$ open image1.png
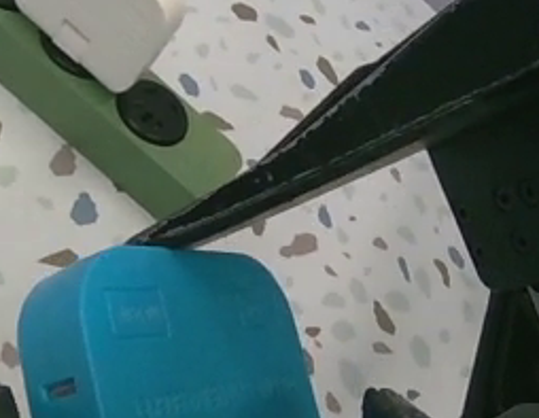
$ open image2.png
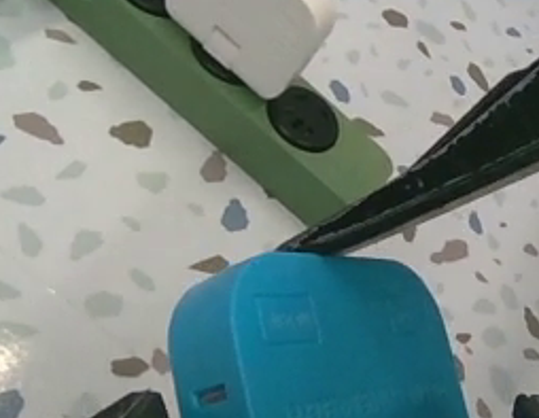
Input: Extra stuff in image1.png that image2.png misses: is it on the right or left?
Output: right
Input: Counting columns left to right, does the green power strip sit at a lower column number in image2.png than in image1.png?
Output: no
